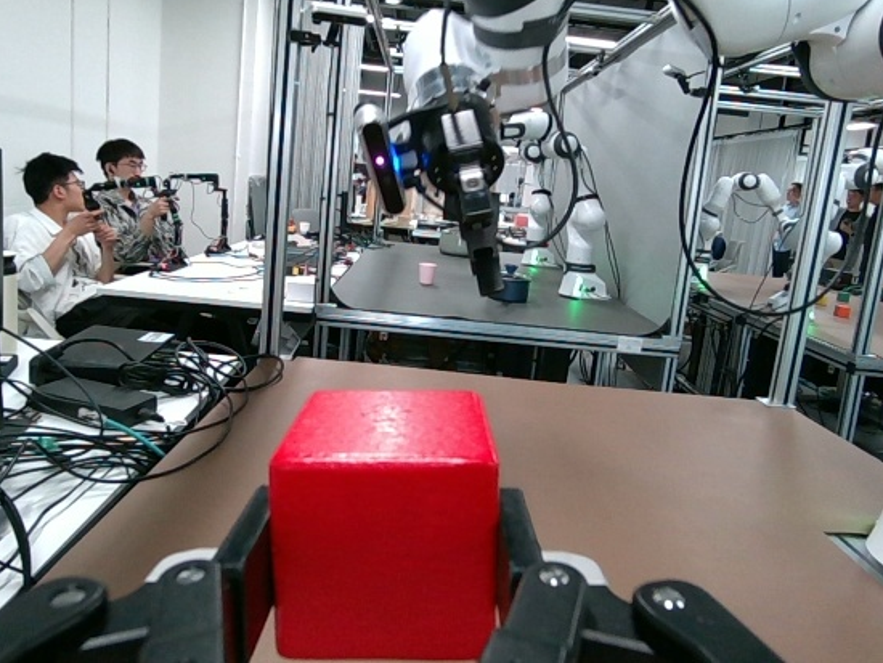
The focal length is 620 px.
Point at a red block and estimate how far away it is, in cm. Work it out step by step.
Location: (384, 506)
Edges: (270, 525), (496, 525)
Span in the image = 496 - 270 = 226 px
True span: about 5.0 cm
Depth = focal length * true span / span in the image = 620 * 5.0 / 226 = 13.7 cm
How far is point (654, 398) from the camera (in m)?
1.395
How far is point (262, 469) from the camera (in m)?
0.891
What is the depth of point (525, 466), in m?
0.984
